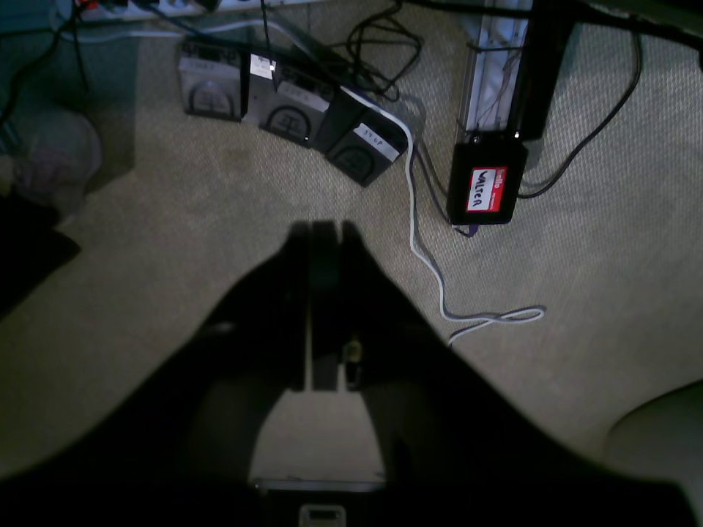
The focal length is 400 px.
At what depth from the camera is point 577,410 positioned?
3.809 feet

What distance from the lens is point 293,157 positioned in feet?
2.35

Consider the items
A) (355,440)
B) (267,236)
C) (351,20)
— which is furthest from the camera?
(355,440)

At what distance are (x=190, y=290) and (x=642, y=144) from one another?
0.94 metres

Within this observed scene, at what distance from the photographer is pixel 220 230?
2.662 ft

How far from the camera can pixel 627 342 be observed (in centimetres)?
99.2

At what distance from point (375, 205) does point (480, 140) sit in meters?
0.23

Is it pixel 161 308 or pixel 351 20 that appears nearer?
pixel 351 20

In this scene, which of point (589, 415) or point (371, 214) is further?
point (589, 415)

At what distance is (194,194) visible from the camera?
0.76m

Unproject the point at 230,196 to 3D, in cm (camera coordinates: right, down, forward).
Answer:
(-23.9, -13.1, 76.4)

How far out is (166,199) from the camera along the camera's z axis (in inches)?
30.24

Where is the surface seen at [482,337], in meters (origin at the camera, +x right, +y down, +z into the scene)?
(0.317, 0.183, 1.004)

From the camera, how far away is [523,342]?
100.8 cm

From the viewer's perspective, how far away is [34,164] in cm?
62.9

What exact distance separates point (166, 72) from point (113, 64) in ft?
0.29

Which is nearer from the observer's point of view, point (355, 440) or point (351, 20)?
point (351, 20)

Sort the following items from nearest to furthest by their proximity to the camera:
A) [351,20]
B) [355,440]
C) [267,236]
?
[351,20] < [267,236] < [355,440]

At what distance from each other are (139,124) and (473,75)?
1.816 feet

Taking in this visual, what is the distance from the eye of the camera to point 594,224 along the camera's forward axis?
804mm

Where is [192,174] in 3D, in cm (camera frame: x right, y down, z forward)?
(-30.2, -16.9, 73.6)

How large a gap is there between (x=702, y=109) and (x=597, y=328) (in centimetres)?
49.3

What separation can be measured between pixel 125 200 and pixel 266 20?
447 millimetres
